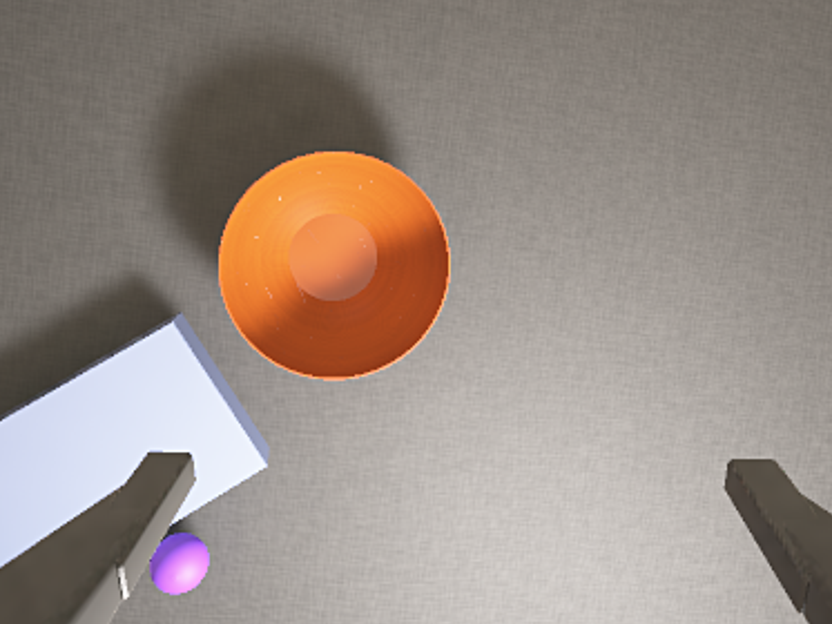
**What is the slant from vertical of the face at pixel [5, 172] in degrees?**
90

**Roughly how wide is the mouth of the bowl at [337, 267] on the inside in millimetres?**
147

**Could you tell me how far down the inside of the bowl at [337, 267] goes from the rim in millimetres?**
62

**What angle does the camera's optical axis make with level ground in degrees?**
76

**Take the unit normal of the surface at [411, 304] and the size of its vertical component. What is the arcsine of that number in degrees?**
34

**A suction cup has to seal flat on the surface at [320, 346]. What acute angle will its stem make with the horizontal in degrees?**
35

